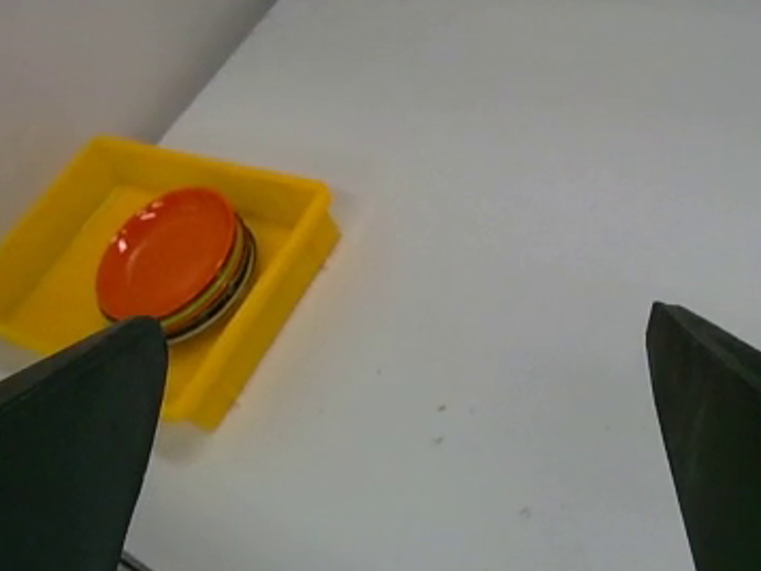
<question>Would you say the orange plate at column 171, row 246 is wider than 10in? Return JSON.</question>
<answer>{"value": false}</answer>
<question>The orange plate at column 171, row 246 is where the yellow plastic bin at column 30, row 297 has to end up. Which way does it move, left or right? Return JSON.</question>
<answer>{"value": "right"}</answer>
